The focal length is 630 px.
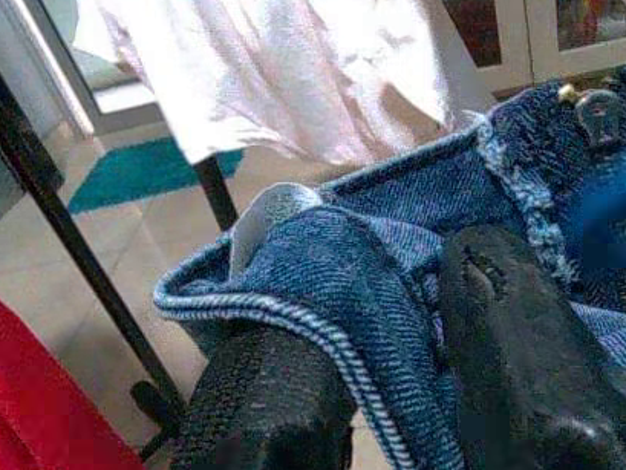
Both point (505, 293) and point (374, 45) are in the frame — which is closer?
point (505, 293)

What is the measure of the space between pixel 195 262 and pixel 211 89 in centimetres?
50.9

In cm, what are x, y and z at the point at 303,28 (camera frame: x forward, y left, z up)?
(48.2, 0.7, 16.1)

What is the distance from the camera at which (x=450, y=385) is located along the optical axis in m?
0.082

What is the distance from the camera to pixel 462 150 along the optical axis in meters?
0.108

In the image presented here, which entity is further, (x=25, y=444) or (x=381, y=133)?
(x=25, y=444)

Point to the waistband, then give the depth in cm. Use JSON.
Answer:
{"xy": [355, 294], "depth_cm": 7.4}

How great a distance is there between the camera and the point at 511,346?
6.4 cm

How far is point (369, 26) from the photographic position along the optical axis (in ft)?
1.423

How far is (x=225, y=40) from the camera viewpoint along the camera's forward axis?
0.545 m

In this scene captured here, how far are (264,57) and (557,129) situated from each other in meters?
0.451

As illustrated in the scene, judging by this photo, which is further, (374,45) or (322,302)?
(374,45)

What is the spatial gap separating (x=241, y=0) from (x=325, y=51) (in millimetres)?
85

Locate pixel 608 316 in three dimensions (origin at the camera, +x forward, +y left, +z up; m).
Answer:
(0.108, -0.053, -0.015)

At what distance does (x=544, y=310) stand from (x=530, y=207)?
0.138 feet

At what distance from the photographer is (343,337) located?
0.225 ft

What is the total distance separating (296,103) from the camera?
0.540 metres

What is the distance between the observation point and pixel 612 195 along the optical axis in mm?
107
